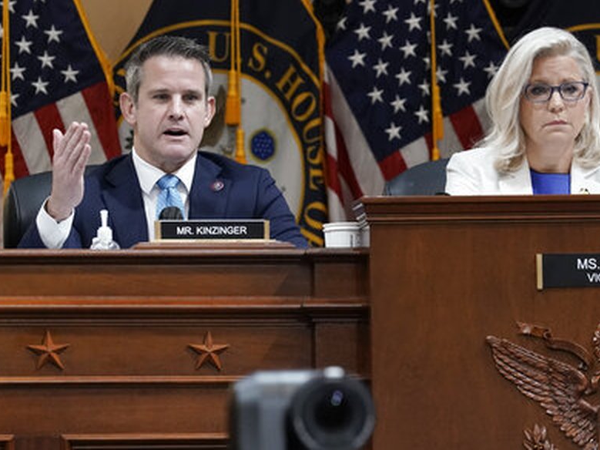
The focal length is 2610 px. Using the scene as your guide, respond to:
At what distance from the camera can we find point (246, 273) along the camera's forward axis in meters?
6.14

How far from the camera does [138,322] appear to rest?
6.08 metres

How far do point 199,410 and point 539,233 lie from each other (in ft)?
2.92

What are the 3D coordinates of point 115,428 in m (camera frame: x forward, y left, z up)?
(6.02, 0.42, -0.47)

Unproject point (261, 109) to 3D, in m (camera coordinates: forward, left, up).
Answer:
(11.86, 0.17, 0.53)

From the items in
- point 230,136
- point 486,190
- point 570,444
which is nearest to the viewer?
point 570,444

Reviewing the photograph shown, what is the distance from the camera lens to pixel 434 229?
5860 millimetres

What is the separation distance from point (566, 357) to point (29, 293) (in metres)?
1.27

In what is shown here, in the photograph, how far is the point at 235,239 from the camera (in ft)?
20.8

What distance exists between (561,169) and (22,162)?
394 centimetres

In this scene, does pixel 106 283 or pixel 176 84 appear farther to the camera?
pixel 176 84

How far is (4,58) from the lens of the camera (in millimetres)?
11528

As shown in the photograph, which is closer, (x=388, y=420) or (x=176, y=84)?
(x=388, y=420)

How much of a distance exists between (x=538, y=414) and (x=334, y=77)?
6.25 metres

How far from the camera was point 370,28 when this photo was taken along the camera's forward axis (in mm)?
11879

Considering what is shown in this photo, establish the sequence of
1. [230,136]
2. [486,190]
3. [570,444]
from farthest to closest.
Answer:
[230,136] > [486,190] > [570,444]

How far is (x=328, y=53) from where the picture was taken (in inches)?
469

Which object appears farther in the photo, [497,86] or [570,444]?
[497,86]

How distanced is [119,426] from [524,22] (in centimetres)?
632

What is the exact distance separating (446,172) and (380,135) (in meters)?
3.28

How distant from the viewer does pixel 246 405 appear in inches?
105

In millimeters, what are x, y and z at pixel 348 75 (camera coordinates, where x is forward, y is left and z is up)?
(11857, -221, 678)

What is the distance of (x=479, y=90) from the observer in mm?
11896
